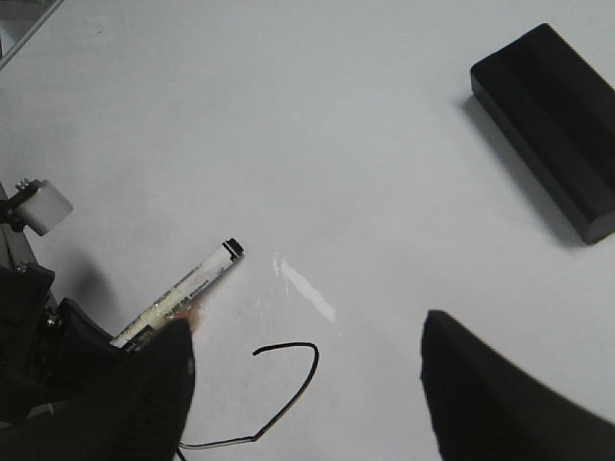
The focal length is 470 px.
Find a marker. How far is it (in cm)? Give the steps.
Location: (171, 304)
Edge pixels: (171, 289), (189, 310)
Size in the image = √((189 − 171)² + (310 − 289)²) = 28 px
Physical size ≈ 1.9 cm
Distance = focal length × physical size ÷ size in the image = 470 × 1.9 ÷ 28 = 31.9 cm
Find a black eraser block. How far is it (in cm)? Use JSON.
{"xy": [548, 100], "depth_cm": 25.8}
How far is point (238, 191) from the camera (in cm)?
37.0
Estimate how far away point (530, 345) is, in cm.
23.7
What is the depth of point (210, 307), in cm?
33.5
